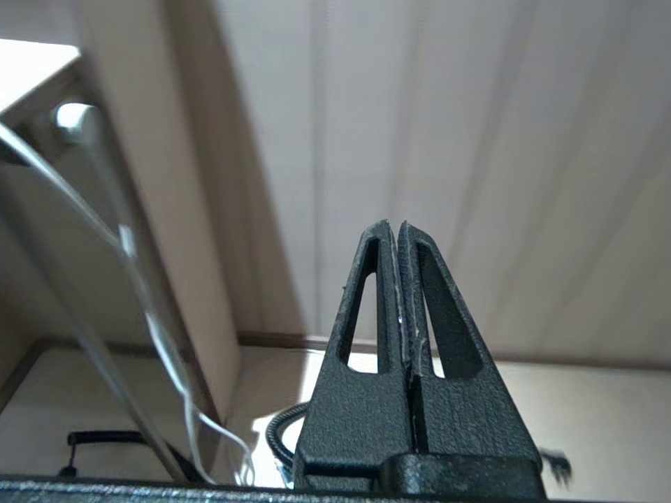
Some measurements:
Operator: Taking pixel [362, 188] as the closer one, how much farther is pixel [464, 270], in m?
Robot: 0.102 metres
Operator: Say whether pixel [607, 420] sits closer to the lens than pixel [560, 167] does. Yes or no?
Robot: No
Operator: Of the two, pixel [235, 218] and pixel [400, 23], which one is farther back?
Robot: Pixel [235, 218]
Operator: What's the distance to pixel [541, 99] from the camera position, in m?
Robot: 0.565 metres
